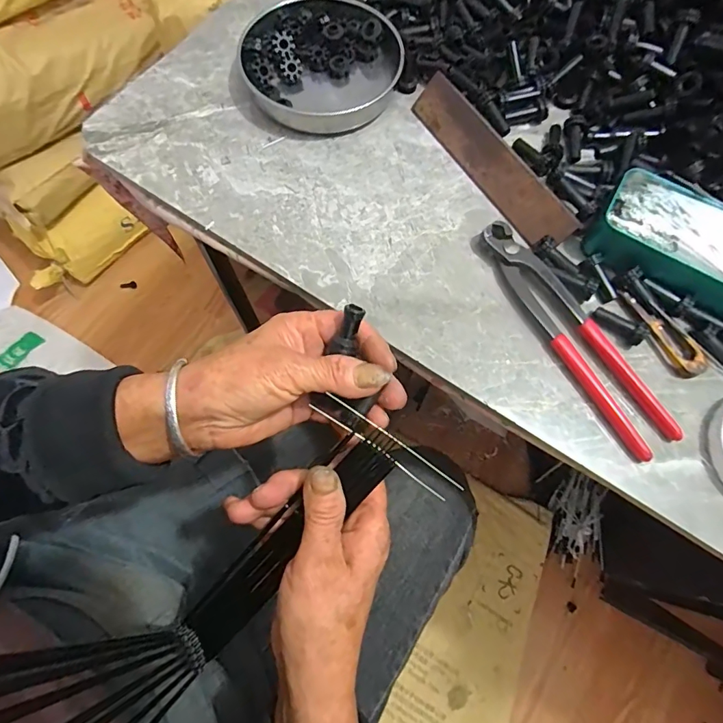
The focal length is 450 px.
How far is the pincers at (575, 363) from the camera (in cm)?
33.0
